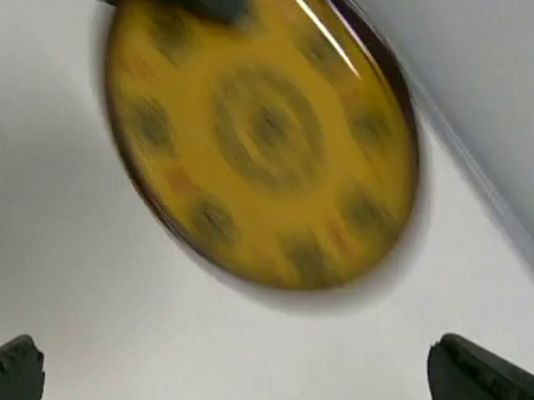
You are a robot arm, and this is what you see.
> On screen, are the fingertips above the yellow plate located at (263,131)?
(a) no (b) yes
a
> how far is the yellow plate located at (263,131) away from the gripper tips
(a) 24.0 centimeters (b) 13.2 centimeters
b
